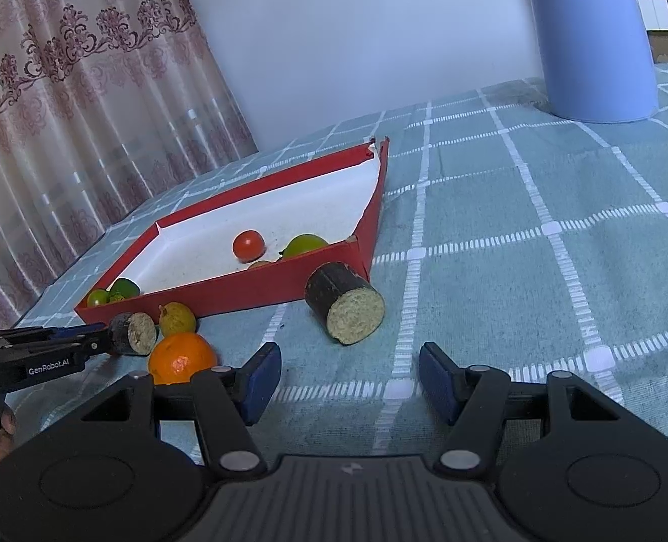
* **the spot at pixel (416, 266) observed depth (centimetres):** 23
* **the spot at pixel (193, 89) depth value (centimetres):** 128
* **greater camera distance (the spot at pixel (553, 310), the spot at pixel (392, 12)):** spot at pixel (392, 12)
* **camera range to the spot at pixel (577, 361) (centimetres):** 13
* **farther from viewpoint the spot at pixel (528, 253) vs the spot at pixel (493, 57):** spot at pixel (493, 57)
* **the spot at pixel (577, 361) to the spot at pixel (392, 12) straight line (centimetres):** 110
